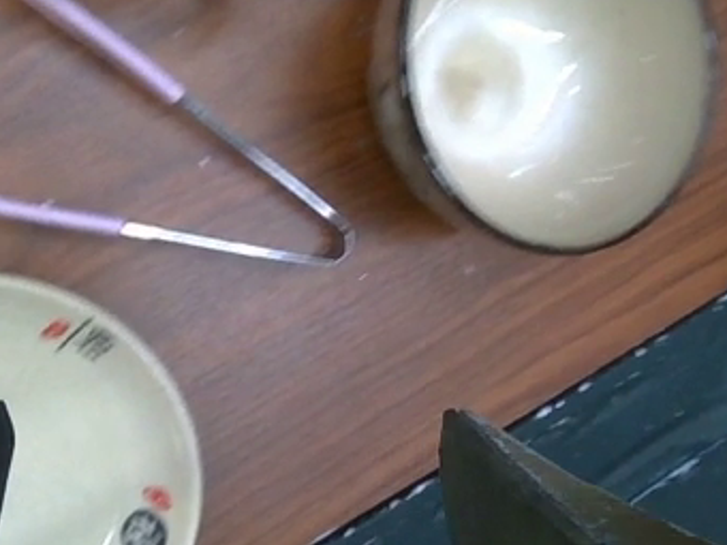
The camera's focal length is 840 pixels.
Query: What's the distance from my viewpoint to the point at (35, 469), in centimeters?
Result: about 27.4 cm
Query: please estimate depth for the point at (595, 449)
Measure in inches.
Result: about 15.2 in
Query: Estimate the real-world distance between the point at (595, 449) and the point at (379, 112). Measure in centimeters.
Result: about 19.3 cm
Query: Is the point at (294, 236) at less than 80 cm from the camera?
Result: yep
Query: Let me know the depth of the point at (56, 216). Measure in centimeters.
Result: about 27.0 cm
